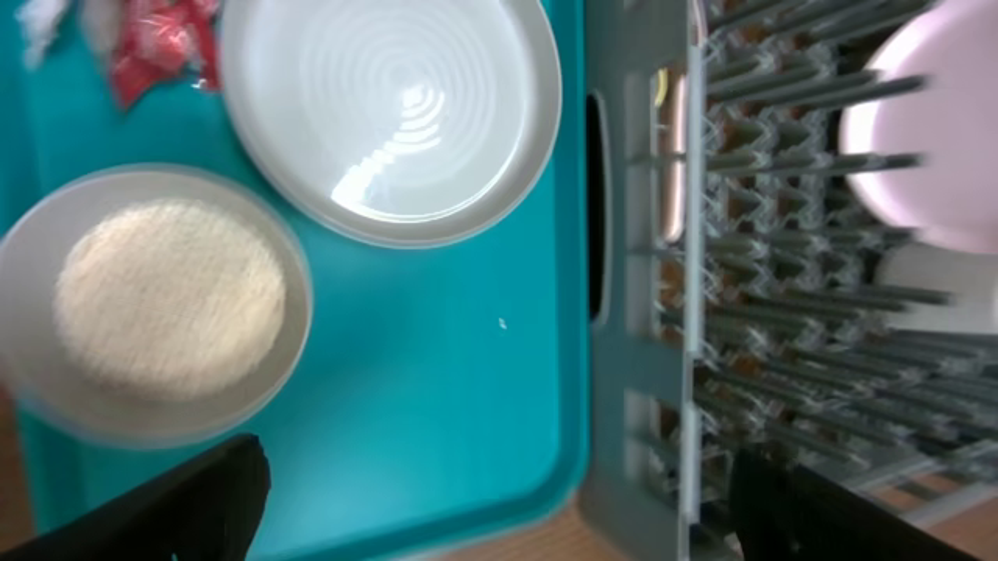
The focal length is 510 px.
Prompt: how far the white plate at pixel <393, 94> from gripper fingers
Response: 25 centimeters

